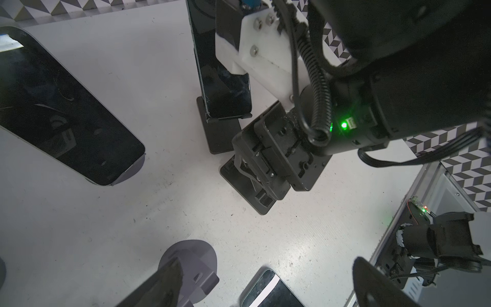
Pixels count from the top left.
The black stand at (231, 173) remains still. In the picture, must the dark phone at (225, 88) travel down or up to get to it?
down
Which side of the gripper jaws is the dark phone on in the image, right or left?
left
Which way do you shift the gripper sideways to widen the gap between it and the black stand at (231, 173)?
right
